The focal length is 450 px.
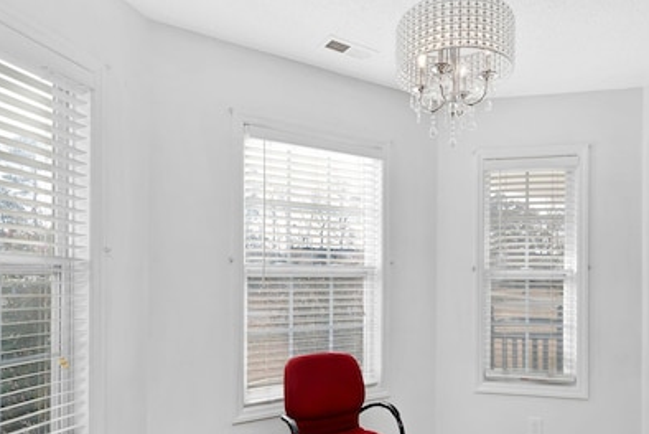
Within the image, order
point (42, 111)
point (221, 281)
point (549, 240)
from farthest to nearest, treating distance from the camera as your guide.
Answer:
point (549, 240)
point (221, 281)
point (42, 111)

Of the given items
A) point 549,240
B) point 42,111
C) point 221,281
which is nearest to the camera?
point 42,111

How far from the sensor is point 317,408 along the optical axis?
2.40 metres

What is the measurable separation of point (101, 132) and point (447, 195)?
85.3 inches

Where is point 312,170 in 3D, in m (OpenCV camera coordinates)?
(-0.06, -0.26, 2.81)

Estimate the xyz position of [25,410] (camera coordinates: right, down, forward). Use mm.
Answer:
(-1114, 732, 1724)

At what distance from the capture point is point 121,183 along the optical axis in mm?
2234

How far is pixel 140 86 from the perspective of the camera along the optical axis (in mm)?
2402

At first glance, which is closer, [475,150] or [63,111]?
[63,111]

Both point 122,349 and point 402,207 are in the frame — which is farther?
point 402,207

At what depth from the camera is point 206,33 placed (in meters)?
2.58

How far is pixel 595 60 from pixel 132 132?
2.57m

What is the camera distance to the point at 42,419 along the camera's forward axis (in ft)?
5.88

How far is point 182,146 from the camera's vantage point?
248 cm

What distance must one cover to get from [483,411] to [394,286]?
3.63ft

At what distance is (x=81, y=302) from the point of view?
6.58ft

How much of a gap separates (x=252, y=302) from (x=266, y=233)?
1.32 ft

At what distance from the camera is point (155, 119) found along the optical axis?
243 centimetres

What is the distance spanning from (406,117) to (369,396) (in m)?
1.91

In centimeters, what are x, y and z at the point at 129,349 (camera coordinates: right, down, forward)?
(-92, 64, 217)

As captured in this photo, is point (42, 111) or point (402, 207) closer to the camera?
point (42, 111)

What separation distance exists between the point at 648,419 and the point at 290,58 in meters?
3.19

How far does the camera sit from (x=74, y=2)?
2.08 metres
